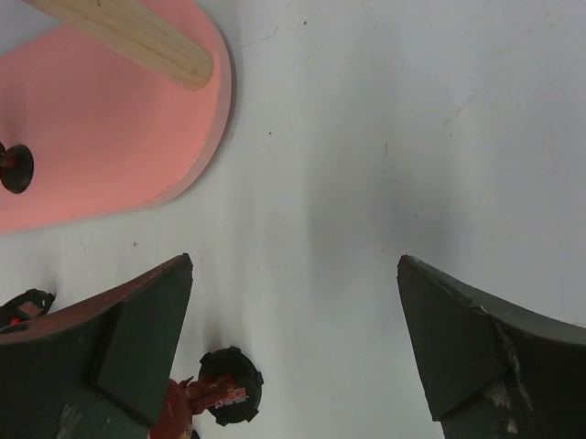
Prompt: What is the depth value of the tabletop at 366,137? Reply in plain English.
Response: From where the picture was taken, the tabletop at 366,137 is about 240 mm away.

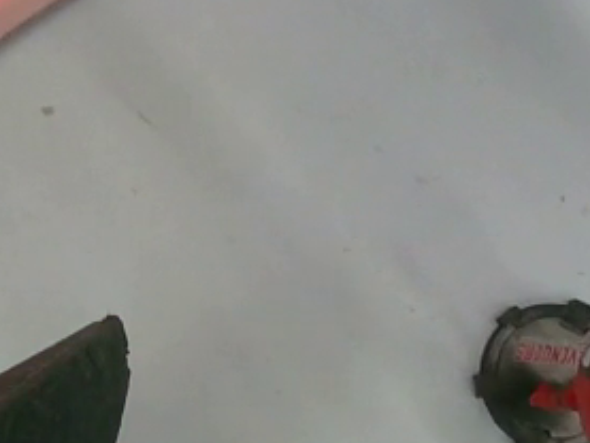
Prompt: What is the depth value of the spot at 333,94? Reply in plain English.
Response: From where the picture was taken, the spot at 333,94 is about 329 mm away.

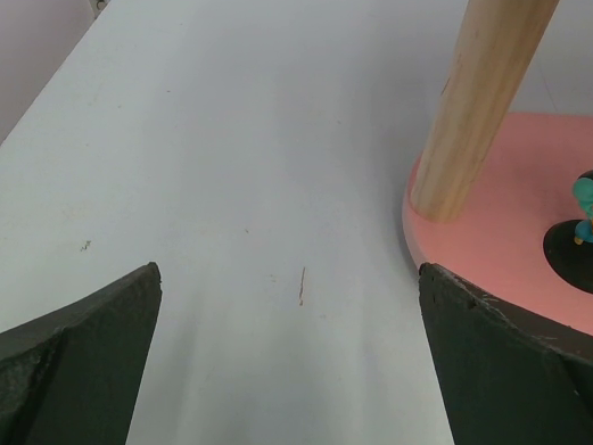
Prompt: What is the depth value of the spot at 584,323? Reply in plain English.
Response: From where the picture was taken, the spot at 584,323 is about 216 mm away.

